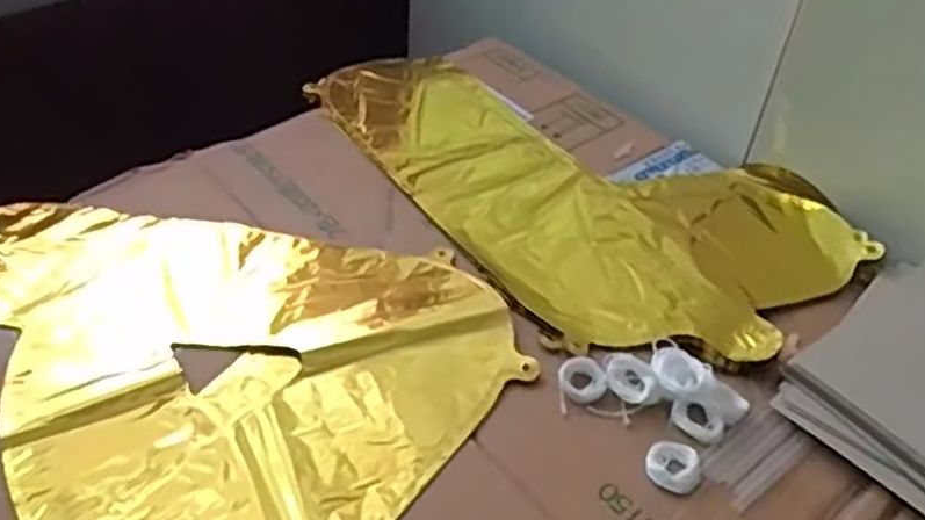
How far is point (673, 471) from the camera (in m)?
0.454
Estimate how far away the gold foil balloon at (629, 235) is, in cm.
65.4
